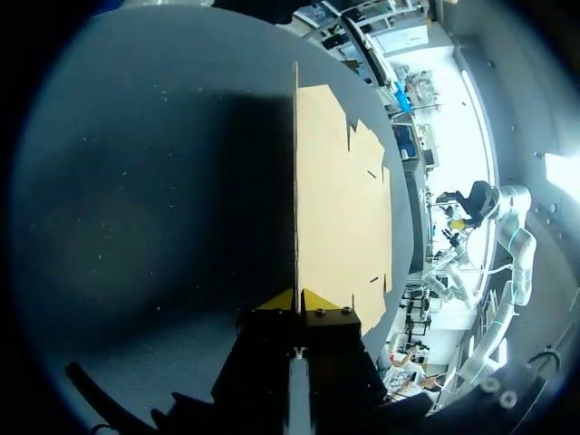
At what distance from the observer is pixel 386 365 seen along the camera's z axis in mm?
1474

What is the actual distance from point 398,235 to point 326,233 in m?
0.373

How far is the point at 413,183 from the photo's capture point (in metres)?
1.024

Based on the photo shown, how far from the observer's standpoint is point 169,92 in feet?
0.282

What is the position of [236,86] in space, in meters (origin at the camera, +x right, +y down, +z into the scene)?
(-0.054, -0.119, 0.128)

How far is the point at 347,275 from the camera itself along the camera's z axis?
0.237m

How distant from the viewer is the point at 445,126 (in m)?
2.905

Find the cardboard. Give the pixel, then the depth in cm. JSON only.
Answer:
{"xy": [340, 200], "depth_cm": 22.7}

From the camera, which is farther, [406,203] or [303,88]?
[406,203]

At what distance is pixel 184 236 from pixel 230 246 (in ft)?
0.110

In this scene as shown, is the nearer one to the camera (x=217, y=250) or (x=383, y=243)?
(x=217, y=250)

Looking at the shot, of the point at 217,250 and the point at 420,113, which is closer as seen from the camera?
the point at 217,250

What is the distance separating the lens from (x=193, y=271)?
0.102 meters

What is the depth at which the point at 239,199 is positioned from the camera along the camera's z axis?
0.431 feet

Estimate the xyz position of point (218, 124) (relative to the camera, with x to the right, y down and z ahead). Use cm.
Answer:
(-5.8, -7.3, 11.8)

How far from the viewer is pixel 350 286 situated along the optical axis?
0.243 meters

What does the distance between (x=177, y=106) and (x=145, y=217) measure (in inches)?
3.05

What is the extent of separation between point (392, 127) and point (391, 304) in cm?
411.4
